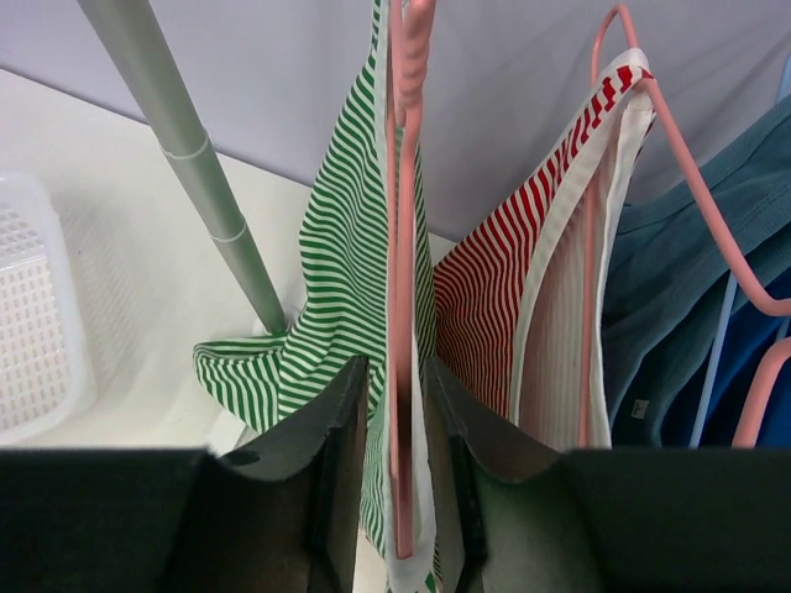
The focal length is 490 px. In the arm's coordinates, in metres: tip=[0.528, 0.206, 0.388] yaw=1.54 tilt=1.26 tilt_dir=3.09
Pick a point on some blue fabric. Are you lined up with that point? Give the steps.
Blue fabric: at (750, 334)
Going straight down, the gripper lands at: (374, 458)
Offset right in the picture ≈ 0.182 m
Offset up in the picture ≈ 0.036 m
Picture right, in the arm's axes = (cos(yaw), sin(yaw)) = (cos(1.54), sin(1.54)) = (0.031, 1.000)
Picture up, in the arm's axes = (-sin(yaw), cos(yaw)) = (-1.000, 0.031)
Move = offset right × picture right + offset up × picture up = 0.182 × (0.031, 1.000) + 0.036 × (-1.000, 0.031) = (-0.030, 0.183) m
Target = tip + move = (0.528, 0.206) + (-0.030, 0.183) = (0.498, 0.389) m
Distance to move = √((-0.030)² + 0.183²) = 0.185 m
Lined up (within 0.02 m)? 0.185 ≥ 0.02, so no
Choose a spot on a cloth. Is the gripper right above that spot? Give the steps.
Cloth: at (265, 377)
Going straight down, the gripper lands at: (374, 458)
Offset right in the picture ≈ -0.107 m
Offset up in the picture ≈ 0.071 m
Picture right, in the arm's axes = (cos(yaw), sin(yaw)) = (cos(1.54), sin(1.54)) = (0.031, 1.000)
Picture up, in the arm's axes = (-sin(yaw), cos(yaw)) = (-1.000, 0.031)
Move = offset right × picture right + offset up × picture up = -0.107 × (0.031, 1.000) + 0.071 × (-1.000, 0.031) = (-0.074, -0.105) m
Target = tip + move = (0.528, 0.206) + (-0.074, -0.105) = (0.454, 0.101) m
Distance to move = √((-0.074)² + (-0.105)²) = 0.128 m
Lined up (within 0.02 m)? 0.128 ≥ 0.02, so no
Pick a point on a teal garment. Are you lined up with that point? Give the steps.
Teal garment: at (669, 268)
Going straight down, the gripper lands at: (374, 458)
Offset right in the picture ≈ 0.170 m
Offset up in the picture ≈ 0.088 m
Picture right, in the arm's axes = (cos(yaw), sin(yaw)) = (cos(1.54), sin(1.54)) = (0.031, 1.000)
Picture up, in the arm's axes = (-sin(yaw), cos(yaw)) = (-1.000, 0.031)
Move = offset right × picture right + offset up × picture up = 0.170 × (0.031, 1.000) + 0.088 × (-1.000, 0.031) = (-0.083, 0.173) m
Target = tip + move = (0.528, 0.206) + (-0.083, 0.173) = (0.445, 0.379) m
Distance to move = √((-0.083)² + 0.173²) = 0.192 m
Lined up (within 0.02 m)? 0.192 ≥ 0.02, so no
